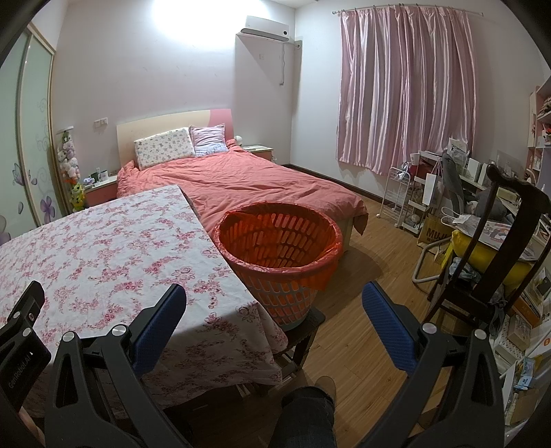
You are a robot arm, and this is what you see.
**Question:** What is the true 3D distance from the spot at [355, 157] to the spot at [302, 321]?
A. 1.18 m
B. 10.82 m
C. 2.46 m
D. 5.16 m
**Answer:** C. 2.46 m

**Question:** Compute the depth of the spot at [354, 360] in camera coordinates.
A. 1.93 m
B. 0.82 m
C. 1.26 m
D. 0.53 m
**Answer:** B. 0.82 m

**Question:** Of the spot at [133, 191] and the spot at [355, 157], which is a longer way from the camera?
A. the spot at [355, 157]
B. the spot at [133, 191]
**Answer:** A. the spot at [355, 157]

